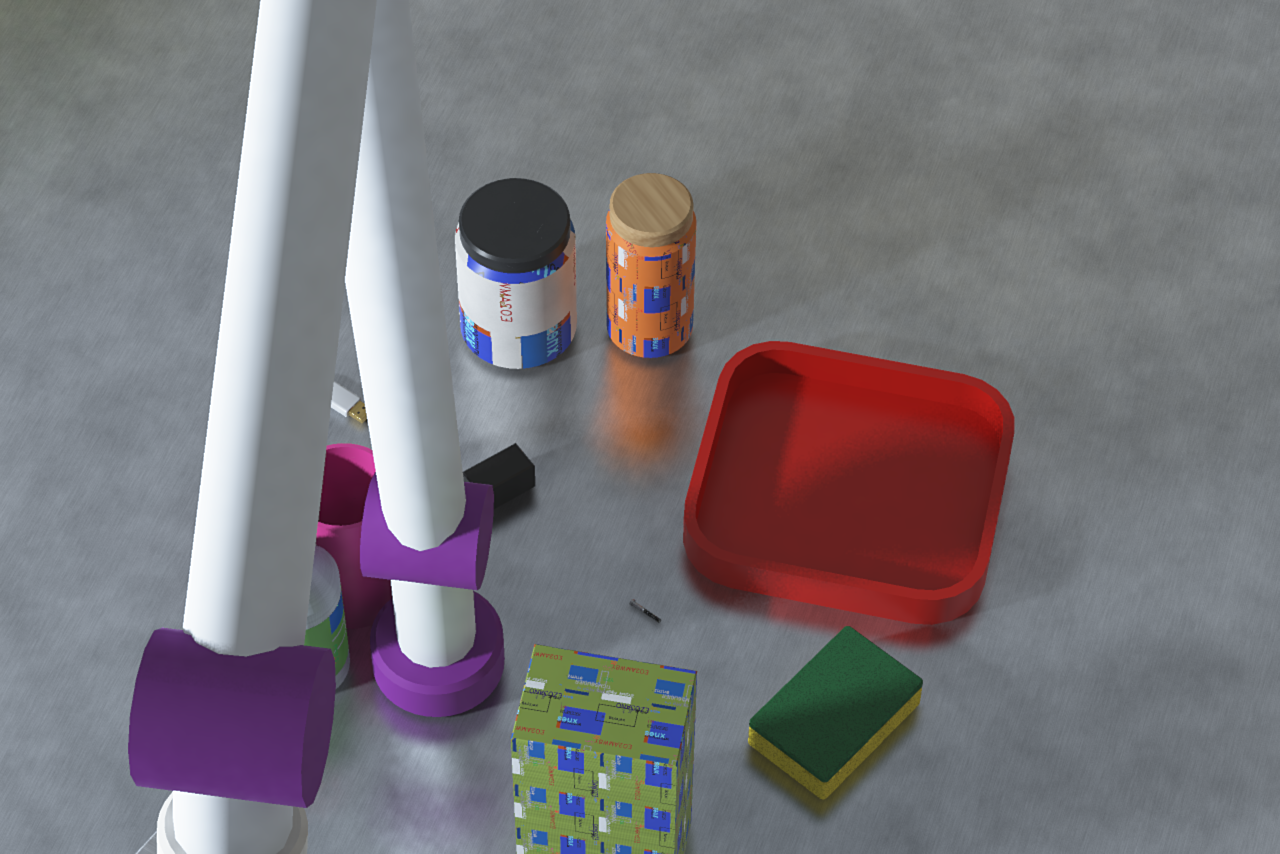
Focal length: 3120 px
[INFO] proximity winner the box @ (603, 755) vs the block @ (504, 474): the box
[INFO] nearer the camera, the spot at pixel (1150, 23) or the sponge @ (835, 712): the sponge @ (835, 712)
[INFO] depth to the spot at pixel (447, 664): 1.98 m
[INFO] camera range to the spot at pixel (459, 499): 1.85 m
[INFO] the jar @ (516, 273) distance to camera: 2.08 m
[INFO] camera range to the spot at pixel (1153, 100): 2.32 m
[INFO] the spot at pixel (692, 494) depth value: 2.07 m
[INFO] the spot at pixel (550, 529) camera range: 2.09 m
